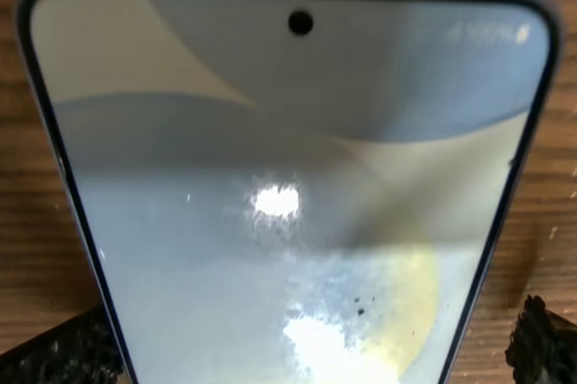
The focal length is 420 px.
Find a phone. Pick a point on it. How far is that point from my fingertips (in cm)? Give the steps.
Where the fingertips would meet: pixel (320, 327), depth ~ 9.5 cm
Phone: pixel (291, 120), depth ~ 6.7 cm
Forward = object depth - fingertip depth = 6.7 - 9.5 = -2.8 cm
Right of the fingertips ~ -0.4 cm
Down from the fingertips ~ -4.3 cm
Distance = sqrt(forward**2 + right**2 + down**2) = sqrt((-2.8)**2 + (-0.4)**2 + (-4.3)**2) = 5.1 cm
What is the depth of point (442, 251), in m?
0.082
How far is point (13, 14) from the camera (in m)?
0.061
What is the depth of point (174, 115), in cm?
6.5
